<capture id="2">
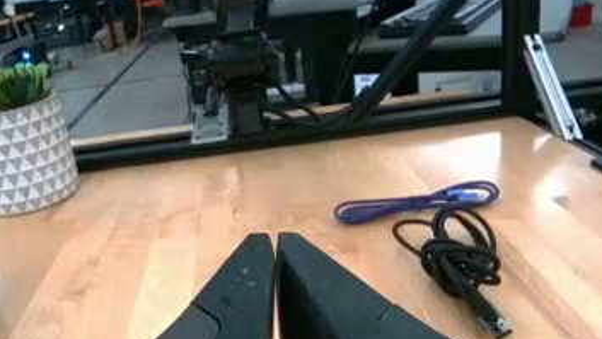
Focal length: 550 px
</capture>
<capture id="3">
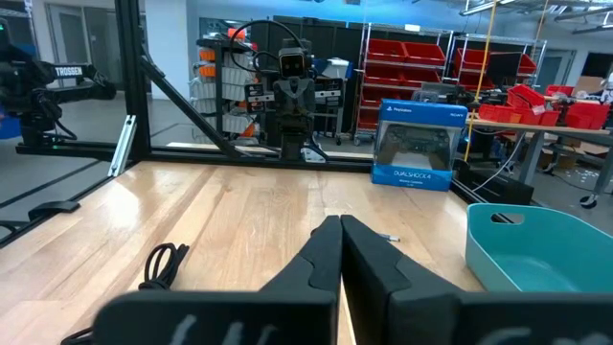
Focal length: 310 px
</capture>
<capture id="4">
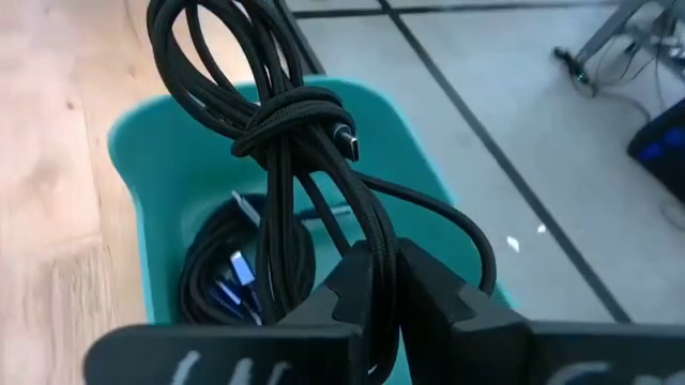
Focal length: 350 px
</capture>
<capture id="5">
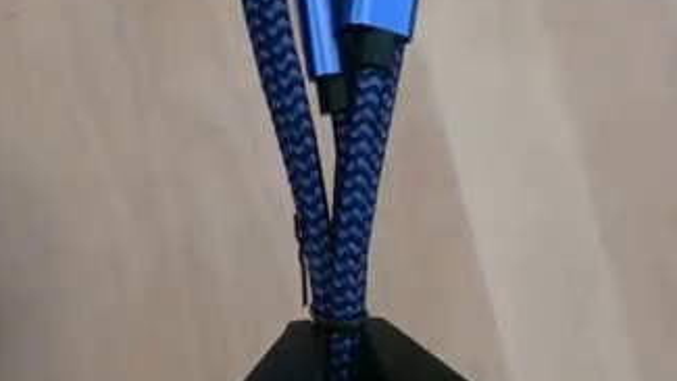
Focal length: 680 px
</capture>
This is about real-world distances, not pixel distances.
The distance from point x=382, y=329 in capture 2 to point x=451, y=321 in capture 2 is thirty-three centimetres.
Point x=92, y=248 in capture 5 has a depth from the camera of twenty-two centimetres.
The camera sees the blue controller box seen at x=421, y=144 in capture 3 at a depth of sixty-six centimetres.
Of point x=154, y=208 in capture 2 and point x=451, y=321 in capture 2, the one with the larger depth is point x=154, y=208 in capture 2.
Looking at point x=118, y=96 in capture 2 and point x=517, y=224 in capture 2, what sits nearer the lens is point x=517, y=224 in capture 2.
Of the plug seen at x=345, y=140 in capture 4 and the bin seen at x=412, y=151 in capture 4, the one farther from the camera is the bin.
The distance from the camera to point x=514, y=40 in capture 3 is three hundred ninety-nine centimetres.
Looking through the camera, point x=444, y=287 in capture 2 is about forty centimetres away.
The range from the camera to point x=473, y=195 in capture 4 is one hundred thirty-three centimetres.
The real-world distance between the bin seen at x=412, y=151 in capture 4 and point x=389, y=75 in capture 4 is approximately one hundred fifty-one centimetres.
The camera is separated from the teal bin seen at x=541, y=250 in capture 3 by forty-two centimetres.
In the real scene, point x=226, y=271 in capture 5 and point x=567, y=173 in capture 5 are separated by thirteen centimetres, point to point.
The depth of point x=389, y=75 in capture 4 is one hundred fifty-nine centimetres.
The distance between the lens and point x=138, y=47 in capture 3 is sixty-five centimetres.
